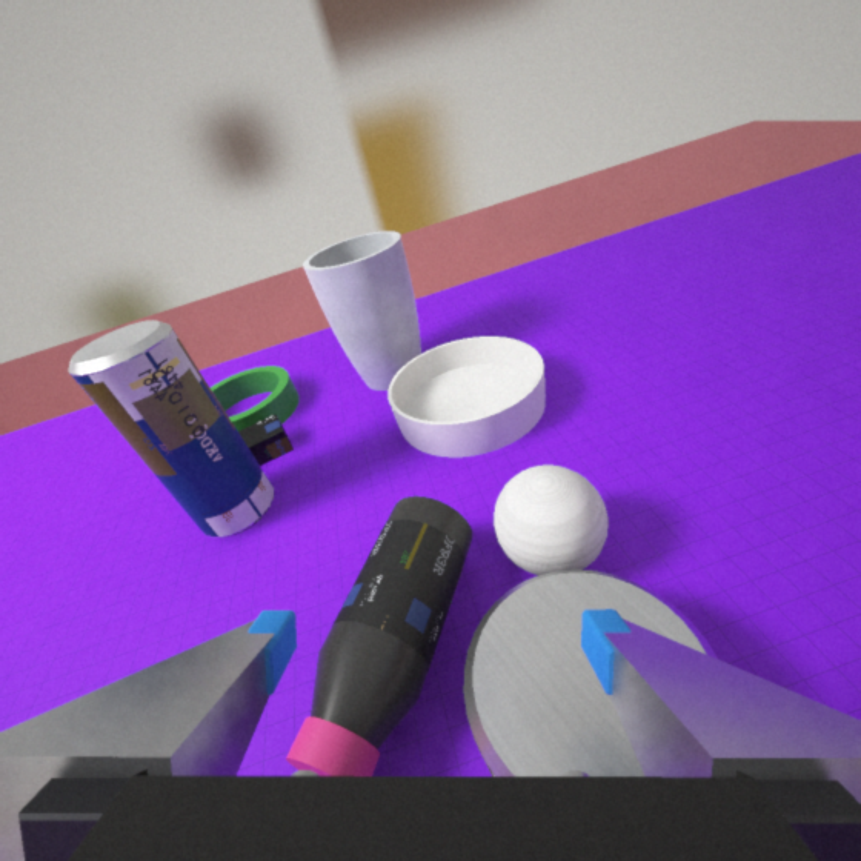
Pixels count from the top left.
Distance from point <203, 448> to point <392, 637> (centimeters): 16 centimetres
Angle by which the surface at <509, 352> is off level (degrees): 89 deg
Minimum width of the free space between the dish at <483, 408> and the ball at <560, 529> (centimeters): 6 centimetres
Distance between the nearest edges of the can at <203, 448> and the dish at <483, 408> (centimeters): 10 centimetres
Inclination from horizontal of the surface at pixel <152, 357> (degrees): 89 deg
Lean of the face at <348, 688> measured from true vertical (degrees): 65 deg
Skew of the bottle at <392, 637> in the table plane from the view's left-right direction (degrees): 70 deg
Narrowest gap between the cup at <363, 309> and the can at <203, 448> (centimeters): 11 centimetres
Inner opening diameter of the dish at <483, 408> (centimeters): 11 centimetres
